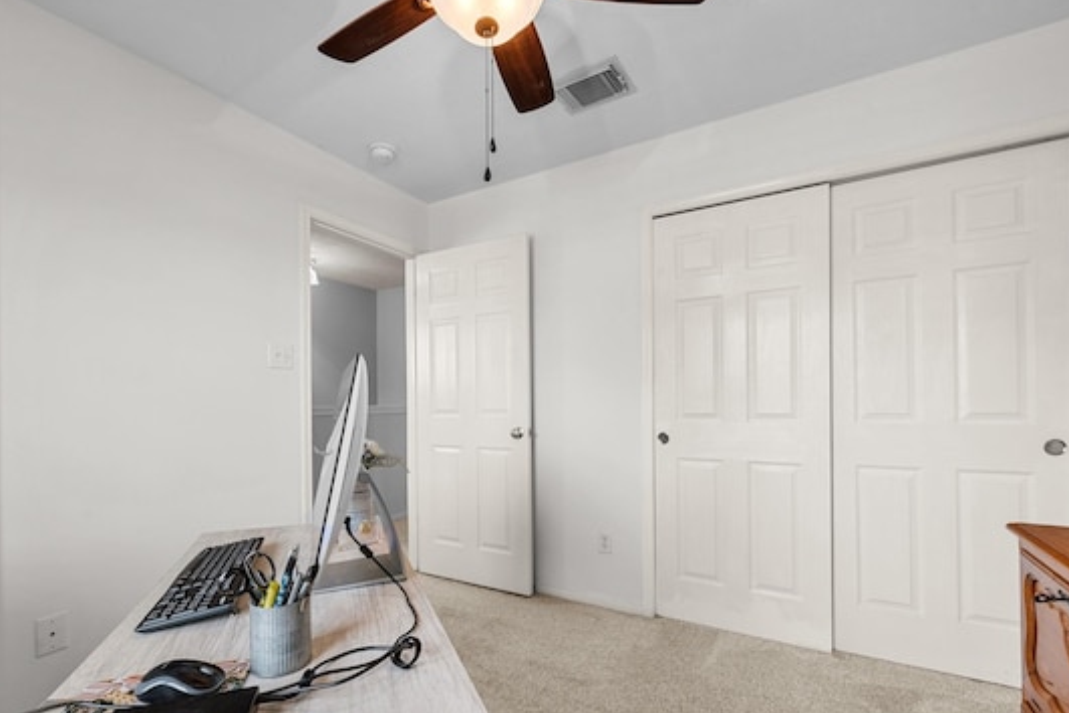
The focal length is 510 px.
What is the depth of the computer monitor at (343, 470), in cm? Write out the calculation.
Opposite edges: (363, 355), (314, 587)
Actual span ~ 39.7 cm
Apparent span = sqrt((363 - 314)**2 + (587 - 355)**2) = 237 px
Distance = focal length * actual span / apparent span = 510 * 39.7 / 237 = 85.4 cm
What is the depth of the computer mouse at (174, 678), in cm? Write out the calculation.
Opposite edges: (133, 691), (226, 676)
Actual span ~ 12.1 cm
Apparent span = sqrt((226 - 133)**2 + (691 - 676)**2) = 94 px
Distance = focal length * actual span / apparent span = 510 * 12.1 / 94 = 65.6 cm
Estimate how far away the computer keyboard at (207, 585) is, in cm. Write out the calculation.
Opposite edges: (135, 630), (263, 538)
Actual span ~ 31.4 cm
Apparent span = sqrt((263 - 135)**2 + (630 - 538)**2) = 158 px
Distance = focal length * actual span / apparent span = 510 * 31.4 / 158 = 101.4 cm
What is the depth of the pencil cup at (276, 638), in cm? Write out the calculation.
Opposite edges: (278, 605), (278, 678)
Actual span ~ 10.5 cm
Apparent span = 678 - 605 = 73 px
Distance = focal length * actual span / apparent span = 510 * 10.5 / 73 = 73.4 cm
